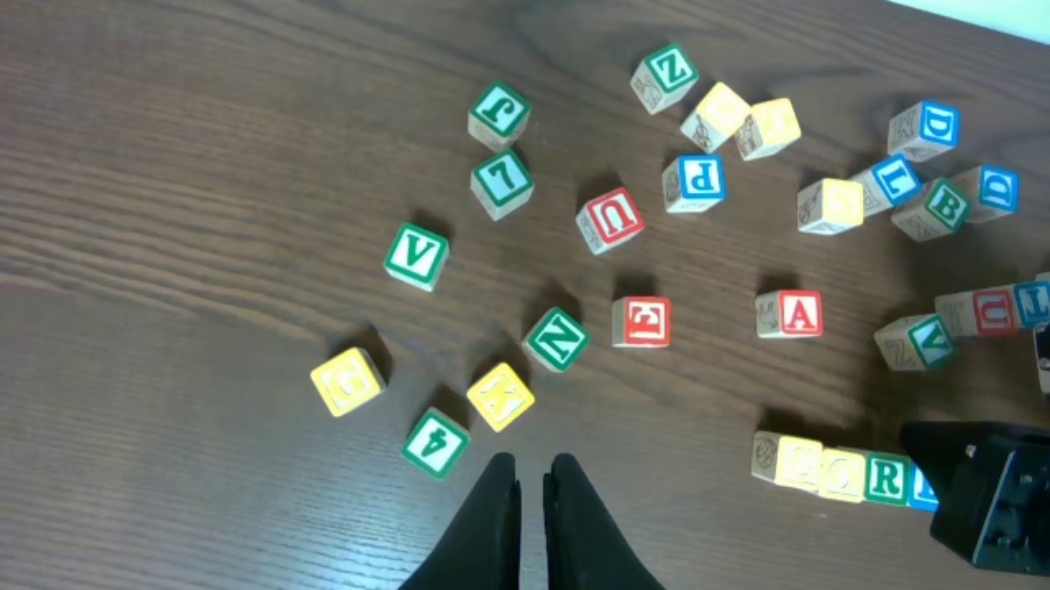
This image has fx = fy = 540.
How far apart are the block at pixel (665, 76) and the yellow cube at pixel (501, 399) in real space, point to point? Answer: approx 9.4 inches
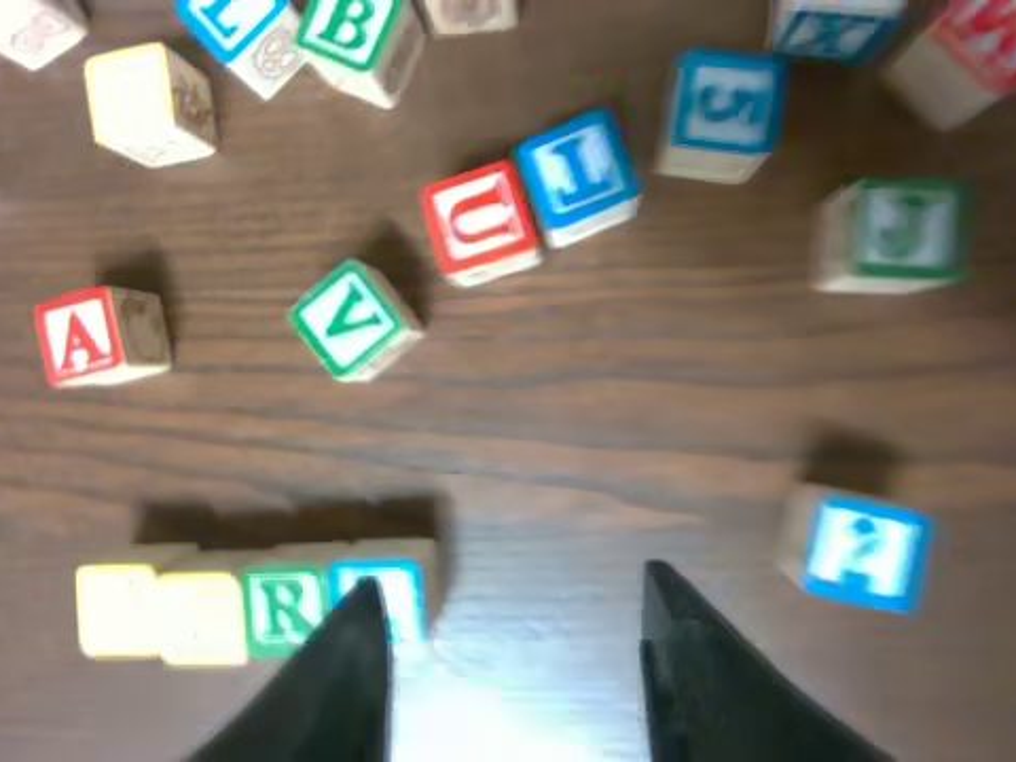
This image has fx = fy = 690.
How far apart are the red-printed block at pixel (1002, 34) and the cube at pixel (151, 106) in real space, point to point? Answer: approx 10.5 inches
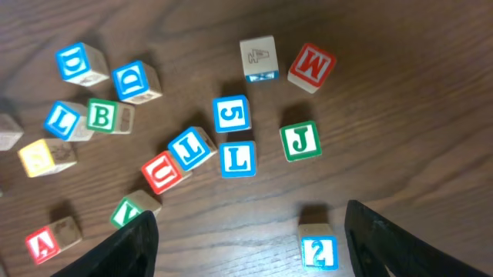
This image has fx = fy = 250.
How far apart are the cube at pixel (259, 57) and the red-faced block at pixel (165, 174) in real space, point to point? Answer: approx 5.3 inches
